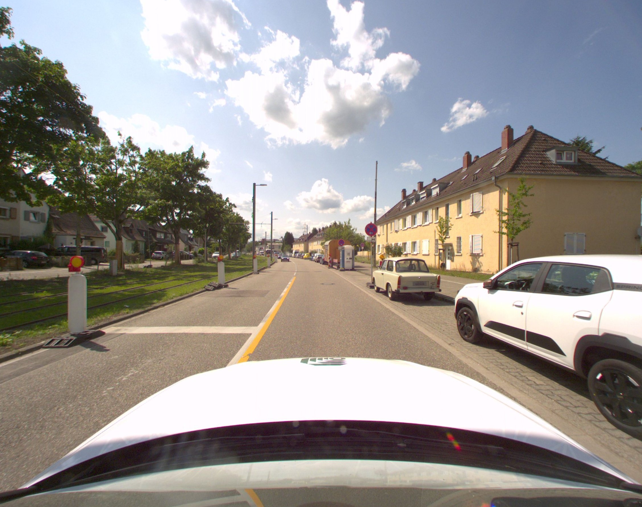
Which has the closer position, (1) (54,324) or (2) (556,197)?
(1) (54,324)

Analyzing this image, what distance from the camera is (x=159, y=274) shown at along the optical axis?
67.2 feet

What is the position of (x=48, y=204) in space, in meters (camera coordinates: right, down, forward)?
(-18.99, -3.37, 19.02)

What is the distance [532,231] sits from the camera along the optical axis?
16.8m

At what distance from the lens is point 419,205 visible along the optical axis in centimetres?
2931

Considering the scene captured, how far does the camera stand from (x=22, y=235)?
2727cm

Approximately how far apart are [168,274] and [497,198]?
23.8m

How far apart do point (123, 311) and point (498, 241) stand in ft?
64.4

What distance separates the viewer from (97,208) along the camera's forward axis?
20162 millimetres

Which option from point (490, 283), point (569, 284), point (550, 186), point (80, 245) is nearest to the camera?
point (569, 284)

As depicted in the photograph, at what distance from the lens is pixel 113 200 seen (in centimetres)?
1979

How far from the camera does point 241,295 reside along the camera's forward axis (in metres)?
10.4

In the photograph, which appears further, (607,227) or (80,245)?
(80,245)

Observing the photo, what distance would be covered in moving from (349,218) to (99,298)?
68.1m

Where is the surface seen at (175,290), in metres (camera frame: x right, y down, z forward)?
(-6.20, 1.56, 11.68)

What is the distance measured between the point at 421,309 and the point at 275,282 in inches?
384

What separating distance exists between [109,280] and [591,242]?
29176 millimetres

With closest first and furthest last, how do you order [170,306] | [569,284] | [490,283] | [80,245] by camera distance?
[569,284] < [490,283] < [170,306] < [80,245]

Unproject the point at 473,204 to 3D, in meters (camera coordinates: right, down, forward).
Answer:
(11.03, -3.50, 19.97)

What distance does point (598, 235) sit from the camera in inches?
677

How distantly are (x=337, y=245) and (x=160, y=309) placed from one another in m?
18.4

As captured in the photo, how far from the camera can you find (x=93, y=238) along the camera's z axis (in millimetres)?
36754

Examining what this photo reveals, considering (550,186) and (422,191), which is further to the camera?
(422,191)
